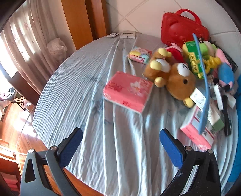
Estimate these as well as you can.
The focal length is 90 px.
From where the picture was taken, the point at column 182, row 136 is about 0.179 m away.
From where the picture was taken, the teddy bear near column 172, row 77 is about 0.210 m away.
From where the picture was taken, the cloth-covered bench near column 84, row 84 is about 0.289 m away.
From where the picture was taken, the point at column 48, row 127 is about 0.217 m away.
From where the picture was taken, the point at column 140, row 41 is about 0.436 m away.
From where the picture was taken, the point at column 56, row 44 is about 0.733 m away.
